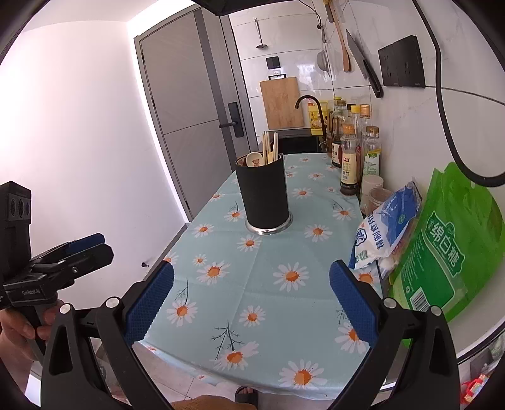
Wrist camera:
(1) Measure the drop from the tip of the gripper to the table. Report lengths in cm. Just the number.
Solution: 19
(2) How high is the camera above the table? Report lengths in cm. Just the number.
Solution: 29
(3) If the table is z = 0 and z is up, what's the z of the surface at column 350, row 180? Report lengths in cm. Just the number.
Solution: 5
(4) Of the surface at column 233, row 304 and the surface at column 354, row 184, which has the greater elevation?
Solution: surface at column 354, row 184
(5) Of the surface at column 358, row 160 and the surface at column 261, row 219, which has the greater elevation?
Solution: surface at column 358, row 160
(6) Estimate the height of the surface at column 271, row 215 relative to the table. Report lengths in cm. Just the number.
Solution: 4
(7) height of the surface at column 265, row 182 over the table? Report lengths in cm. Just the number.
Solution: 13
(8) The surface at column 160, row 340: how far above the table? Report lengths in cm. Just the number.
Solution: 0
